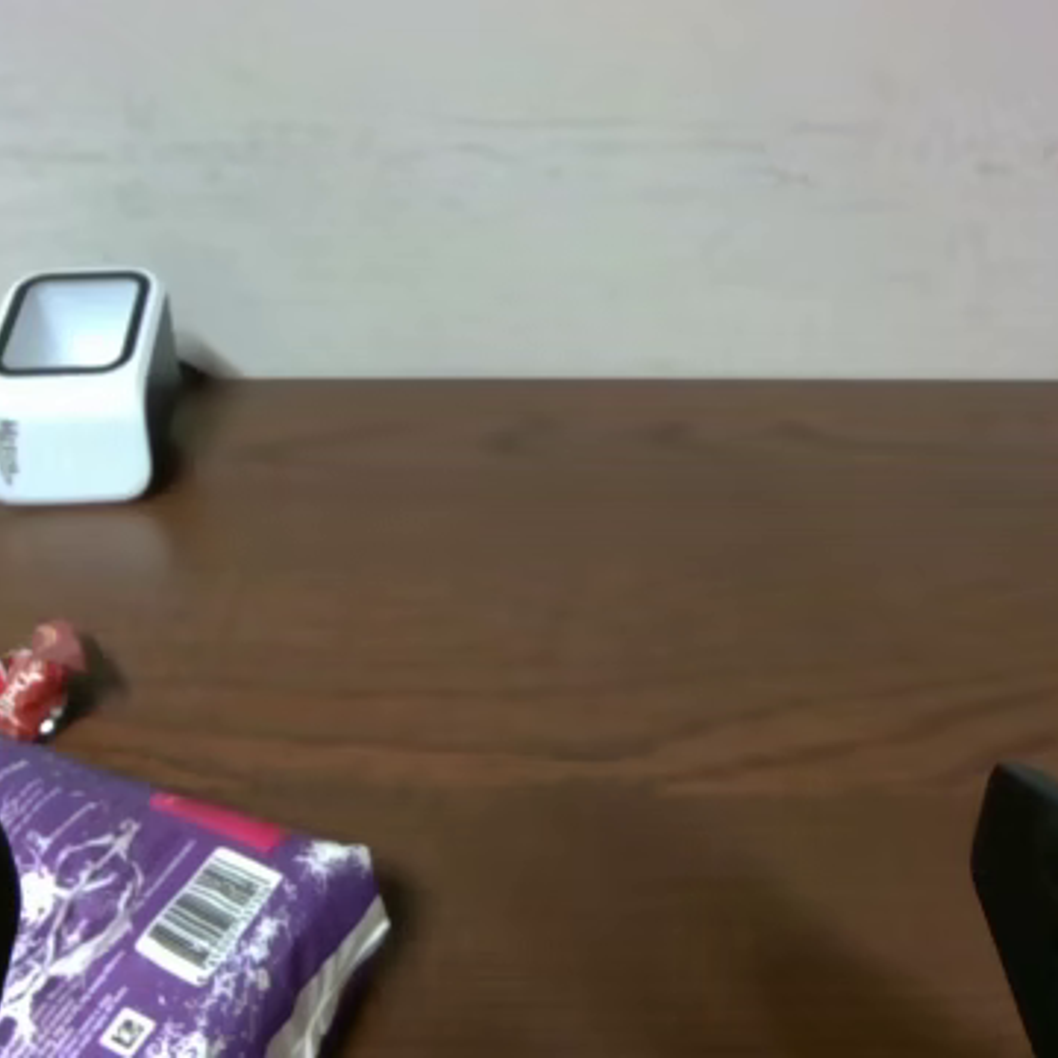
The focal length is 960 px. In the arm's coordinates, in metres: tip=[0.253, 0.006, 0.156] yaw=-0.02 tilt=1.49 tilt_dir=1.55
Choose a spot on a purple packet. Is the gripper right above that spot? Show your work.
Purple packet: pixel (201, 930)
Going straight down, the gripper lands: below the image
Offset right in the image ≈ -0.059 m
Offset up in the image ≈ 0.071 m
Image right, in the arm's axes = (cos(yaw), sin(yaw)) = (cos(-0.02), sin(-0.02)) = (1.000, -0.020)
Image up, in the arm's axes = (-sin(yaw), cos(yaw)) = (0.020, 1.000)
Move = offset right × image right + offset up × image up = -0.059 × (1.000, -0.020) + 0.071 × (0.020, 1.000) = (-0.058, 0.072) m
New position = tip + move = (0.253, 0.006) + (-0.058, 0.072) = (0.195, 0.078) m
Length of the move = √((-0.058)² + 0.072²) = 0.092 m
Lined up (within 0.02 m)? 0.092 ≥ 0.02, so no
